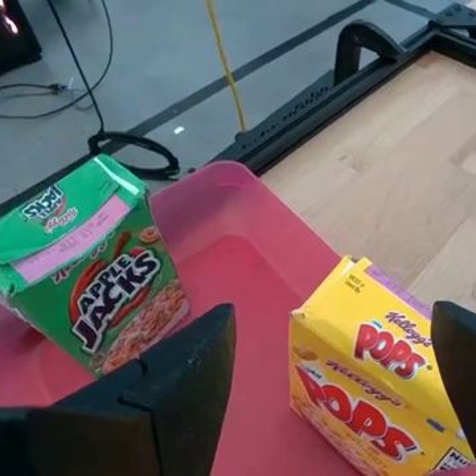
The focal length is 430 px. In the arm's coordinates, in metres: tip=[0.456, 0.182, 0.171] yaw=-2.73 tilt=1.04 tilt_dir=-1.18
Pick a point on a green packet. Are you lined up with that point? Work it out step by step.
Green packet: pixel (69, 259)
Where the gripper would land if lowered vertically: (299, 469)
Gap right in the image ≈ -0.106 m
Gap up in the image ≈ 0.058 m
Image right, in the arm's axes = (cos(yaw), sin(yaw)) = (cos(-2.73), sin(-2.73)) = (-0.916, -0.400)
Image up, in the arm's axes = (-sin(yaw), cos(yaw)) = (0.400, -0.916)
Move = gap right × image right + gap up × image up = -0.106 × (-0.916, -0.400) + 0.058 × (0.400, -0.916) = (0.120, -0.011) m
Goal = tip + move = (0.456, 0.182) + (0.120, -0.011) = (0.576, 0.171) m
Distance to move = √(0.120² + (-0.011)²) = 0.121 m
Lined up (within 0.02 m)? 0.121 ≥ 0.02, so no
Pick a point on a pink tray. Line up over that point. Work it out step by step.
Pink tray: pixel (254, 262)
Where the gripper would land if lowered vertically: (299, 469)
Gap right in the image ≈ -0.033 m
Gap up in the image ≈ 0.138 m
Image right, in the arm's axes = (cos(yaw), sin(yaw)) = (cos(-2.73), sin(-2.73)) = (-0.916, -0.400)
Image up, in the arm's axes = (-sin(yaw), cos(yaw)) = (0.400, -0.916)
Move = gap right × image right + gap up × image up = -0.033 × (-0.916, -0.400) + 0.138 × (0.400, -0.916) = (0.085, -0.113) m
Goal = tip + move = (0.456, 0.182) + (0.085, -0.113) = (0.541, 0.069) m
Distance to move = √(0.085² + (-0.113)²) = 0.141 m
Already lined up (within 0.02 m)? 0.141 ≥ 0.02, so no
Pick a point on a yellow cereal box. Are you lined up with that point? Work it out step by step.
Yellow cereal box: pixel (369, 394)
Where the gripper would land if lowered vertically: (299, 469)
Gap right in the image ≈ 0.023 m
Gap up in the image ≈ 0.007 m
Image right, in the arm's axes = (cos(yaw), sin(yaw)) = (cos(-2.73), sin(-2.73)) = (-0.916, -0.400)
Image up, in the arm's axes = (-sin(yaw), cos(yaw)) = (0.400, -0.916)
Move = gap right × image right + gap up × image up = 0.023 × (-0.916, -0.400) + 0.007 × (0.400, -0.916) = (-0.018, -0.016) m
Goal = tip + move = (0.456, 0.182) + (-0.018, -0.016) = (0.438, 0.166) m
Distance to move = √((-0.018)² + (-0.016)²) = 0.024 m
Lined up (within 0.02 m)? 0.024 ≥ 0.02, so no
